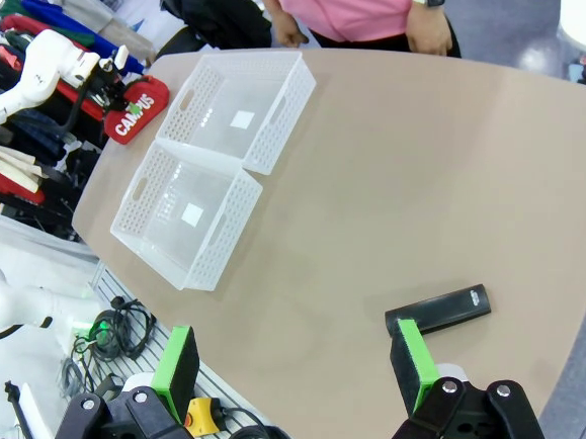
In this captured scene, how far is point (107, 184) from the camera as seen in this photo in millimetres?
929

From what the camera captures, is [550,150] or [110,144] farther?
[110,144]

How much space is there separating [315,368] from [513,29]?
1803mm

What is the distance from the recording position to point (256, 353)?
1.667 ft

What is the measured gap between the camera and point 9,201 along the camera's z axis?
171.6 centimetres

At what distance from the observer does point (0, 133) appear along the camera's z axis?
139.6 cm

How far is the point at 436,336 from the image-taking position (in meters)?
0.39

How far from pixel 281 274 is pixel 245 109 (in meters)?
0.35

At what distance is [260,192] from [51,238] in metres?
2.19

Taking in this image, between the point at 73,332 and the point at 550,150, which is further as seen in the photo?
the point at 73,332

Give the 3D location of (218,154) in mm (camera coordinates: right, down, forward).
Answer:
(-121, -106, 580)

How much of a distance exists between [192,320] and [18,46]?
1.73 metres

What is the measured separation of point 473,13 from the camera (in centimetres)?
155.0

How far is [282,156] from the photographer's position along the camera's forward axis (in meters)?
0.61

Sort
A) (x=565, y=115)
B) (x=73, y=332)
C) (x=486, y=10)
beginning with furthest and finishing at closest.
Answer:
(x=486, y=10), (x=73, y=332), (x=565, y=115)

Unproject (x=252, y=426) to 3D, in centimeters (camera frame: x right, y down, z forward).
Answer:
(-7.5, 38.4, 60.6)

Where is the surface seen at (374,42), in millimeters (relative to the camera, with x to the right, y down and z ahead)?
(185, -398, 750)

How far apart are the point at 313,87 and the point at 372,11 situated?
21.9cm

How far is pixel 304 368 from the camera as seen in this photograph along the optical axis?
46.2 centimetres

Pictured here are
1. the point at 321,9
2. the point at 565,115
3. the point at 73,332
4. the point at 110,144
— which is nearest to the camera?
the point at 565,115

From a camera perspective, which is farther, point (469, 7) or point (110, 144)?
point (469, 7)

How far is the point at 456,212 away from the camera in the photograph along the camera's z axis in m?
0.42

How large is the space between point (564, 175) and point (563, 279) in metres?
0.13
